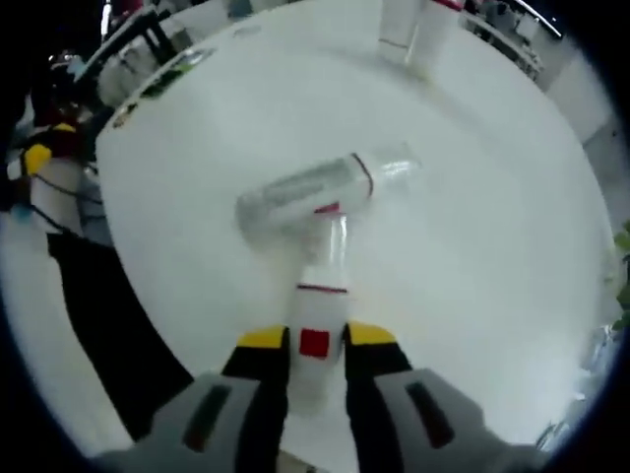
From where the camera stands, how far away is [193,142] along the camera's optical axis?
0.547 ft

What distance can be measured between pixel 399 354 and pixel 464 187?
148mm

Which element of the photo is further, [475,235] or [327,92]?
[327,92]

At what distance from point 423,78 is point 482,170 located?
0.145m

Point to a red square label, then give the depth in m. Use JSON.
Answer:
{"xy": [315, 340], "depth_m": 0.095}

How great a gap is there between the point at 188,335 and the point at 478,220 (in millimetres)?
255

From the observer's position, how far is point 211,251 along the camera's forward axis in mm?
139

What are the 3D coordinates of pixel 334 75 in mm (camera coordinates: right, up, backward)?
(20, 180, -182)

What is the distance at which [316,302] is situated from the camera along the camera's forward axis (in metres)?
0.101

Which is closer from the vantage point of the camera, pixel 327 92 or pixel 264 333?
pixel 264 333

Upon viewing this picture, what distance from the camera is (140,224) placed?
0.487ft

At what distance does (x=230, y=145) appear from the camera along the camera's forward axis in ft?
0.530

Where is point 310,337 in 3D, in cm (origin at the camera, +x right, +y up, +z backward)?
(-0.3, -5.2, -9.6)

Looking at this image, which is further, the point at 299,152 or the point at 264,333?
the point at 299,152

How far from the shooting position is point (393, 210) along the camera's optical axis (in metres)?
0.140

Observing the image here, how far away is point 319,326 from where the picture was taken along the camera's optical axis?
9.7cm

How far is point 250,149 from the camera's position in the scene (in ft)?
0.521

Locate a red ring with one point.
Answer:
[364,173]

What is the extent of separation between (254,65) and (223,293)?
0.277 meters
